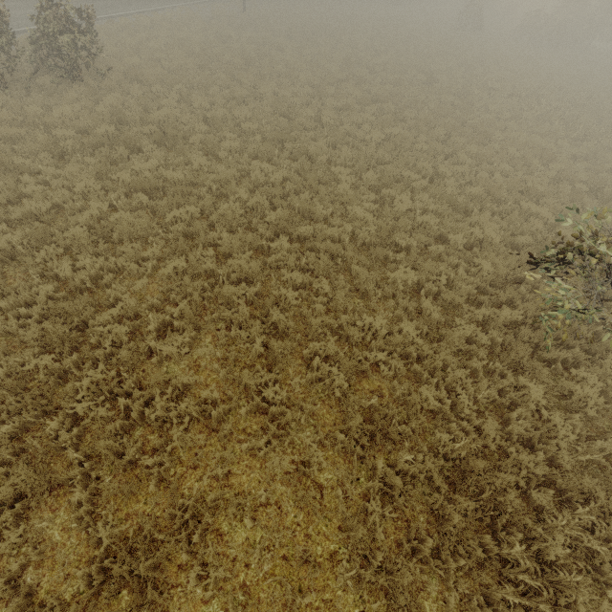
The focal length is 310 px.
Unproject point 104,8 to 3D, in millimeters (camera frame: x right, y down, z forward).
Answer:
(-14369, -21264, 21844)

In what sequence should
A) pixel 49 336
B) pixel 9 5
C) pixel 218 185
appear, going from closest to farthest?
pixel 49 336 → pixel 218 185 → pixel 9 5

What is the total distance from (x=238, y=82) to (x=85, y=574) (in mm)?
18904

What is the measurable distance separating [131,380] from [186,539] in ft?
8.62

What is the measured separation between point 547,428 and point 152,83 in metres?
18.8

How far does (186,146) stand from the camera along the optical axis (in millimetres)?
10719

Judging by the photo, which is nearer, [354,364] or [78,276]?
[354,364]

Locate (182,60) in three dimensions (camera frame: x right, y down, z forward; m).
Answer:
(-6.51, -12.89, 16.08)

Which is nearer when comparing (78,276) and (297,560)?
(297,560)

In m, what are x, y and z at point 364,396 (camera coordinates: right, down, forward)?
(1.15, 1.76, 5.97)

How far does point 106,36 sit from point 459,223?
72.1 ft

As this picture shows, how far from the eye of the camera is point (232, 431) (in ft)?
17.2

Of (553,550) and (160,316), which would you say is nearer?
(553,550)

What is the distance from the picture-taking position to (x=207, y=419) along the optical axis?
5367 millimetres

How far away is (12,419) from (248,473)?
376cm

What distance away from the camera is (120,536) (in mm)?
4250

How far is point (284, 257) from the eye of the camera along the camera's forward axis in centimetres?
769

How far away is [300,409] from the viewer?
18.4 ft

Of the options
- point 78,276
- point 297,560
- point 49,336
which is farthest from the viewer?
point 78,276

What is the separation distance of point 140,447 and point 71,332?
297cm

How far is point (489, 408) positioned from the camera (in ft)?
19.9

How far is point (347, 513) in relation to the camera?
15.5 ft

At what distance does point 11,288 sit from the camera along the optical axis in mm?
6270
